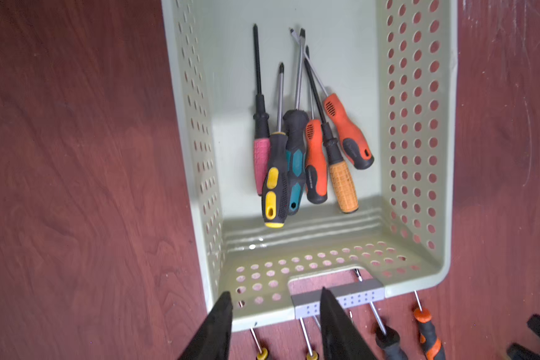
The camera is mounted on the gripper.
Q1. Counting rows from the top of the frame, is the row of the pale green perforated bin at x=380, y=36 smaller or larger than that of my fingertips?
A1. The row number is smaller for the pale green perforated bin at x=380, y=36.

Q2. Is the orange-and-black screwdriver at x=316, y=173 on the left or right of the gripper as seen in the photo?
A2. Pretty sure it's right.

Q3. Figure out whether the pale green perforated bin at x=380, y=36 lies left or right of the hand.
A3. Pretty sure it's right.

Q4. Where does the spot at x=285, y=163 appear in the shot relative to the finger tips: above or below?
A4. In the shot, the spot at x=285, y=163 is above the finger tips.

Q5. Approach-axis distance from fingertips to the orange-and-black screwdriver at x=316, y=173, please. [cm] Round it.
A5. Roughly 13 centimeters ahead of the tips.

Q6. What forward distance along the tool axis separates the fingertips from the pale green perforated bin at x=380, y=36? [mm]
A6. Still 213 millimeters.

